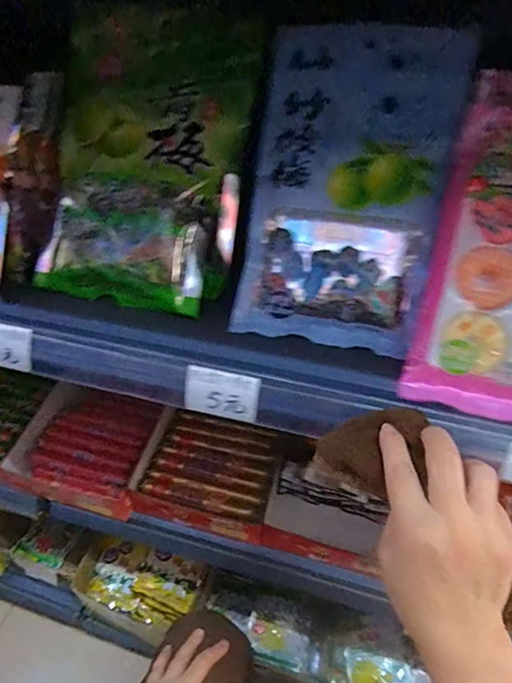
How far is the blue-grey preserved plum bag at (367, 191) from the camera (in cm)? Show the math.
Opposite edges: (376, 22), (323, 345)
True size ≈ 28.7 cm
Apparent size = √((376 − 323)² + (345 − 22)²) = 327 px
Focal length ≈ 460 px
Depth = focal length × true size ÷ apparent size = 460 × 28.7 ÷ 327 = 40.4 cm
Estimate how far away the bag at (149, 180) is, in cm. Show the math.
Opposite edges: (173, 6), (124, 306)
True size ≈ 28.7 cm
Apparent size = √((173 − 124)² + (306 − 6)²) = 304 px
Depth = focal length × true size ÷ apparent size = 460 × 28.7 ÷ 304 = 43.4 cm
